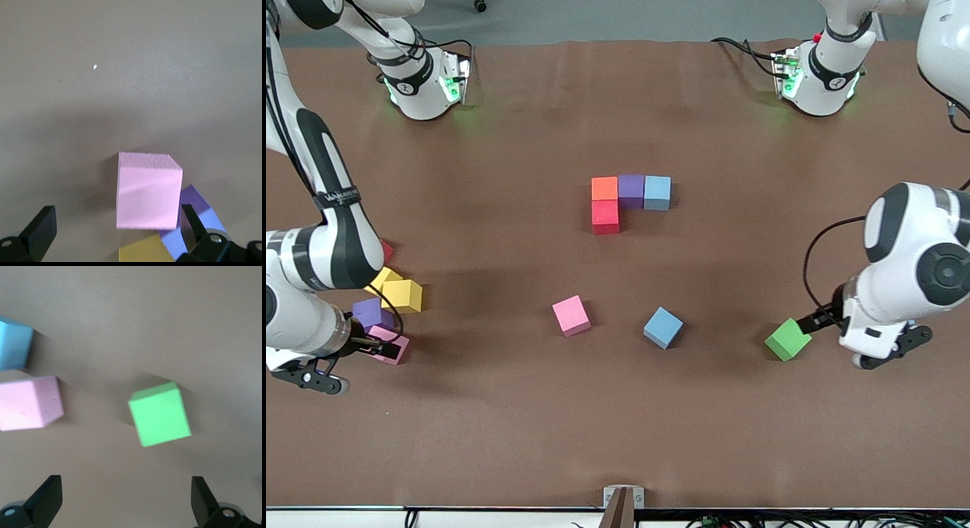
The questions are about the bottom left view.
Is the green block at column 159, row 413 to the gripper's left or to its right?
My answer: right.
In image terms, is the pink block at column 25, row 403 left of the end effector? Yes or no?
yes
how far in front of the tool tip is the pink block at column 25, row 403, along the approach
That'd be 11.5 centimetres.
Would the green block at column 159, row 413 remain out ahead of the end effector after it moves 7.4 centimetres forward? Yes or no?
yes
